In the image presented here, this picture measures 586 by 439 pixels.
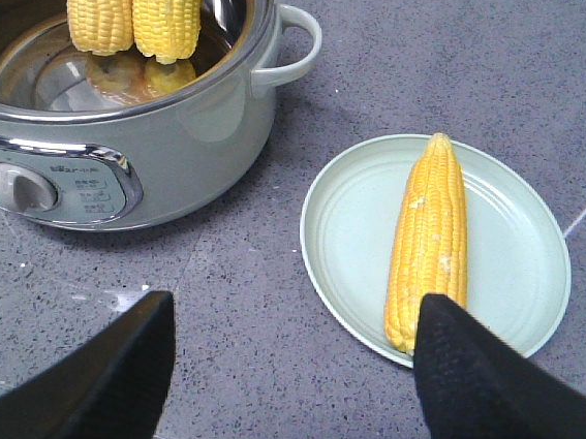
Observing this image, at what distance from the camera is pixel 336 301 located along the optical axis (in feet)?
1.176

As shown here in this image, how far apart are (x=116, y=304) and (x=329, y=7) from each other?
38.9cm

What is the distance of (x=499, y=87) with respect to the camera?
1.670 ft

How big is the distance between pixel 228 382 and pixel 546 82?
42.6 cm

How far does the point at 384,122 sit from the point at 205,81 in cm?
22.1

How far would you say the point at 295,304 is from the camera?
0.373 meters

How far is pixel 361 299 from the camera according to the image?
37.0 cm

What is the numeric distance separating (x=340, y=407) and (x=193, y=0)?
30.9 centimetres

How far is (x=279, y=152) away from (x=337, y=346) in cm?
17.6

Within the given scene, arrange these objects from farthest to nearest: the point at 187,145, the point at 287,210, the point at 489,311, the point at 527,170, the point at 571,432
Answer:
the point at 527,170, the point at 287,210, the point at 489,311, the point at 187,145, the point at 571,432

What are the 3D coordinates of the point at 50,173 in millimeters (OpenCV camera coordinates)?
(-139, -27, 297)

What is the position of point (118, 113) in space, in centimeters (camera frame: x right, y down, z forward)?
(-9.6, -5.9, 28.3)

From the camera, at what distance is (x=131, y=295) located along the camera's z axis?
369 mm

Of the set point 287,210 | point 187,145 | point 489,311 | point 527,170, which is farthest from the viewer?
point 527,170

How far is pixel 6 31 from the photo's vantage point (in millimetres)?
408

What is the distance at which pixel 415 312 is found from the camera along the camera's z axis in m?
0.324

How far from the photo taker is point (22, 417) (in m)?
0.069

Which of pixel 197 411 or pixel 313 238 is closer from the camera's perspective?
pixel 197 411

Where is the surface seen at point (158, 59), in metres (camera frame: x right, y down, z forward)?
(-0.106, -0.126, 0.402)

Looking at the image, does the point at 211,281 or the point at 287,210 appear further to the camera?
the point at 287,210

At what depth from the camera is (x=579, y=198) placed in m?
0.440

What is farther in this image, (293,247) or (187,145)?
(293,247)

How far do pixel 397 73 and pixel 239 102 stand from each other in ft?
0.782
